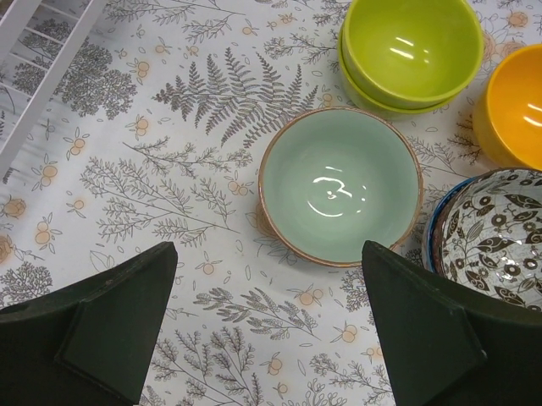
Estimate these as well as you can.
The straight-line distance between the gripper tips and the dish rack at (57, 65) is 243 mm.
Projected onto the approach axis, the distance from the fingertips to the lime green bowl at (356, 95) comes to 168 mm.
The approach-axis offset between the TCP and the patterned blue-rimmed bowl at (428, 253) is 47 mm.
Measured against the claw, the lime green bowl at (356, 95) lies right.
